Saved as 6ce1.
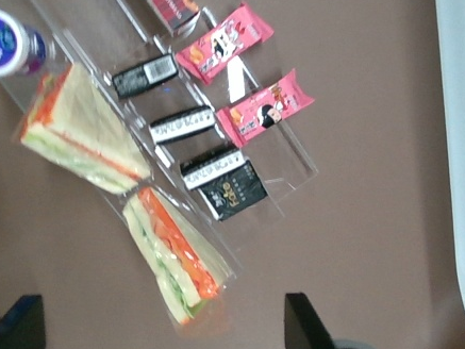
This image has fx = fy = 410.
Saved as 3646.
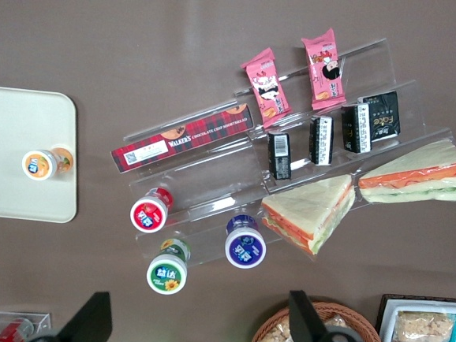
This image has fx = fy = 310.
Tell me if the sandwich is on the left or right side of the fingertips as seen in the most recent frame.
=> Right
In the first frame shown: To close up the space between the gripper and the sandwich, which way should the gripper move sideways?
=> Left
